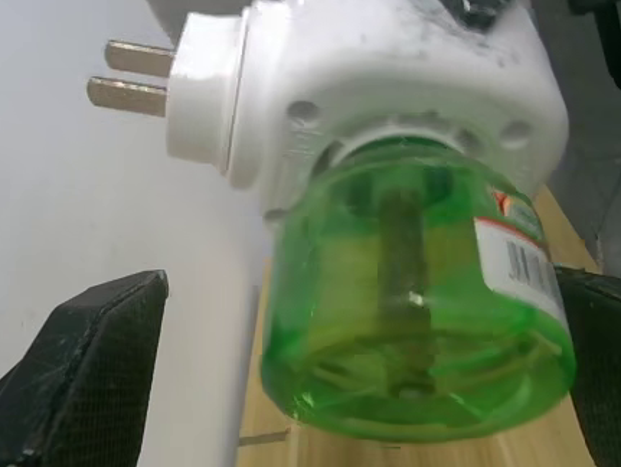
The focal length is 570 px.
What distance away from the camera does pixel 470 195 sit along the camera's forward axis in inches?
3.05

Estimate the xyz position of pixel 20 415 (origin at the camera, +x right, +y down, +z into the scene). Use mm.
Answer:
(-31, 20, 61)

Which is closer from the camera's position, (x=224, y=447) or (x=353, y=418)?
(x=353, y=418)

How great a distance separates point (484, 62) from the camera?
0.08 meters

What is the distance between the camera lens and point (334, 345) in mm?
70

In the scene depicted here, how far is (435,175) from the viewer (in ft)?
0.26

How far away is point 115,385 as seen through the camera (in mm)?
75

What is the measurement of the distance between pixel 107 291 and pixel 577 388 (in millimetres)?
73

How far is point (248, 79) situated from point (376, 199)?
0.03m

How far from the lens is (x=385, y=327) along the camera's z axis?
68 millimetres

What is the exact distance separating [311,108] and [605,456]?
0.07 m

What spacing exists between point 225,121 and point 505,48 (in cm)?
4.4

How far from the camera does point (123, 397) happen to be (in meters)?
0.08

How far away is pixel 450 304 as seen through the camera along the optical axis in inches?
2.64

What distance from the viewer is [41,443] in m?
0.06

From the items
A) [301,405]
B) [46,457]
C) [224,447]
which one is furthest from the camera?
[224,447]

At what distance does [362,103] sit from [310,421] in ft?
0.16

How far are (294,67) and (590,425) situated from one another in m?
0.07

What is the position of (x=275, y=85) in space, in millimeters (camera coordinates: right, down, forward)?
(-5, -21, 82)

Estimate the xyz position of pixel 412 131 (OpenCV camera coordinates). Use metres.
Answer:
(0.016, -0.016, 0.087)

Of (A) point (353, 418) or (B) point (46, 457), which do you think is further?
(A) point (353, 418)

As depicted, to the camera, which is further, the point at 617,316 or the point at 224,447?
the point at 224,447

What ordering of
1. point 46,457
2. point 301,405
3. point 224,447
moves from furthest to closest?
point 224,447 > point 301,405 > point 46,457
